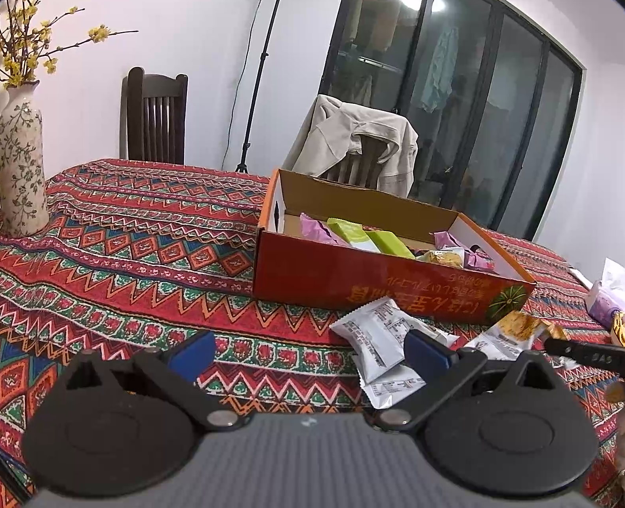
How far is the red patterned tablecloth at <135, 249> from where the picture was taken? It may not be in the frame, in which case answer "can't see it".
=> 0.9 feet.
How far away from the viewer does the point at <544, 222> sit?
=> 7.3 feet.
